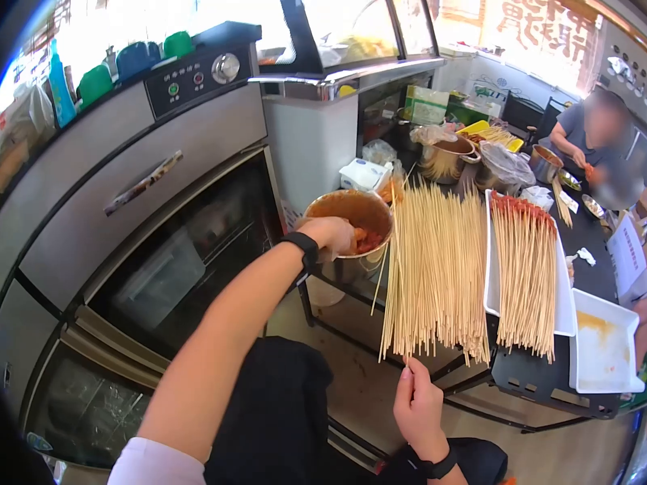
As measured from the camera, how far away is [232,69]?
33.8 centimetres

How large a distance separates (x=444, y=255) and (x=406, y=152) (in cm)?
52.2

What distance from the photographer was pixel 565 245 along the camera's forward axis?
1.564ft

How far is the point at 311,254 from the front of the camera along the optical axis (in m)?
0.326

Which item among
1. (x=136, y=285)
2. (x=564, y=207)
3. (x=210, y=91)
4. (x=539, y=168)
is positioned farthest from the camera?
(x=539, y=168)

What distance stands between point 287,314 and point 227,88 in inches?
30.72

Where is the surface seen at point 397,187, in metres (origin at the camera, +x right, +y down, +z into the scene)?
(0.191, -0.145, 0.618)

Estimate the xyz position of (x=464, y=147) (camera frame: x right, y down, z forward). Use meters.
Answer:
(0.474, -0.330, 0.706)

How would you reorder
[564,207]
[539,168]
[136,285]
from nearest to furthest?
[136,285] < [564,207] < [539,168]

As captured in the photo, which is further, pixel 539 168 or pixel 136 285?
pixel 539 168

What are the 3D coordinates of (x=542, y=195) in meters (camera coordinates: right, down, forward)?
(0.670, -0.148, 0.535)

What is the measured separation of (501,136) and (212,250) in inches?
48.48

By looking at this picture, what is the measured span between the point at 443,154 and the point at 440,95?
26.9 centimetres

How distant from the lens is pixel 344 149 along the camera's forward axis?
0.623 m

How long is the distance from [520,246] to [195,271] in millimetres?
773

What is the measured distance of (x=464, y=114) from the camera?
944 millimetres

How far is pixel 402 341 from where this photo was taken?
0.386 meters

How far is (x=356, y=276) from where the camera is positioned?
48.3cm

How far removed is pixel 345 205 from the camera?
1.578 ft

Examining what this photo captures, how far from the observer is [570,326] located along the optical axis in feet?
0.955

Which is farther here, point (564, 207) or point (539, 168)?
point (539, 168)

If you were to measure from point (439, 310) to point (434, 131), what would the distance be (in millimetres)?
464
